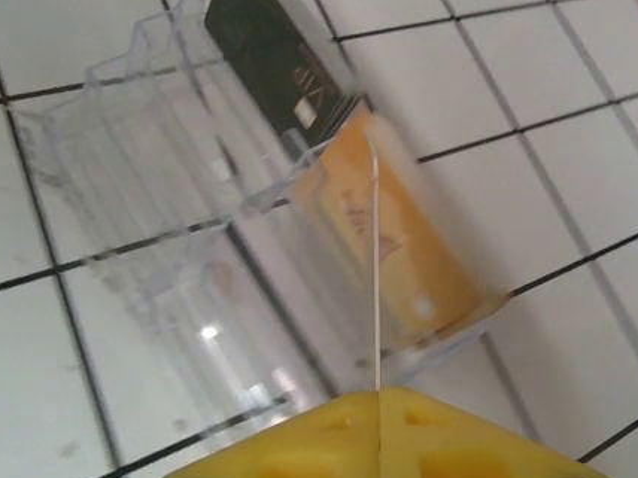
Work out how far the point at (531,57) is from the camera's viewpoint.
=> I'd say 42.8cm.
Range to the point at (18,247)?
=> Depth: 29.5cm.
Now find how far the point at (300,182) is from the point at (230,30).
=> 7.6cm or so.
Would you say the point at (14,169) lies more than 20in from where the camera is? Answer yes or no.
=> No.
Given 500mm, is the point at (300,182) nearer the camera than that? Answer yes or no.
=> Yes.
